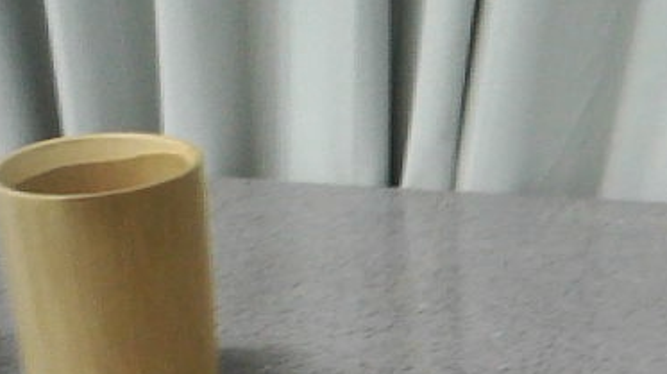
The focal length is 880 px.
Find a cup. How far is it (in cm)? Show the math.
Location: (101, 213)
Edges: (15, 318), (211, 296)
Span in the image = √((211 − 15)² + (318 − 296)²) = 197 px
True span ≈ 7.6 cm
Depth = focal length × true span / span in the image = 880 × 7.6 / 197 = 33.9 cm
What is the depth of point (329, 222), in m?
0.638
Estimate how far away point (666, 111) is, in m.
0.678
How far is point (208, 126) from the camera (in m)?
0.717
